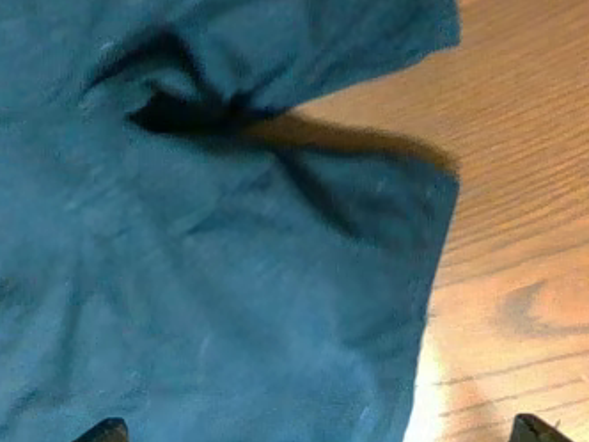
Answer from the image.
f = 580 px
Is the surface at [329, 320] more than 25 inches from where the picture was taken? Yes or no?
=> no
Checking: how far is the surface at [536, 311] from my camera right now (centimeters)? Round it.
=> 37 centimeters
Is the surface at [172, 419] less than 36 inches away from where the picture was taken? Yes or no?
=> yes
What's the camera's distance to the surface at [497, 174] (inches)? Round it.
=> 14 inches
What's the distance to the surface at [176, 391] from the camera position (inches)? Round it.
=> 15 inches
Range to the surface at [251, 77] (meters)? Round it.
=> 0.36 meters
